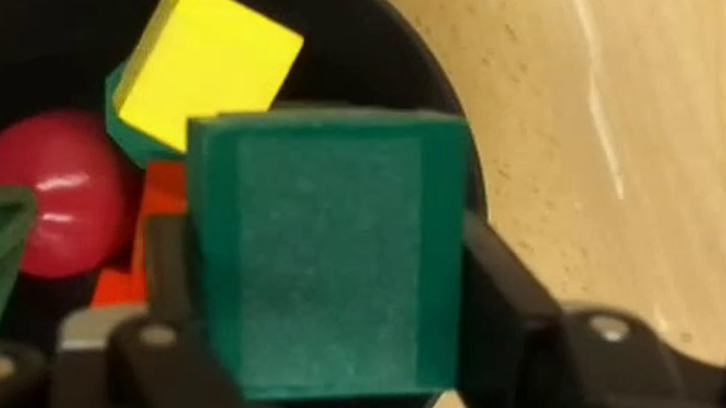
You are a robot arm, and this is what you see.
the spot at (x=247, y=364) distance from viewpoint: 149 mm
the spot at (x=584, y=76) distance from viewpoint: 342 mm
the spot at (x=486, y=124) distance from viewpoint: 344 mm
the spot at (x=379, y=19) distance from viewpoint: 276 mm
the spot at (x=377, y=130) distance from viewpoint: 151 mm
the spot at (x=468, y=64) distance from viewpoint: 342 mm
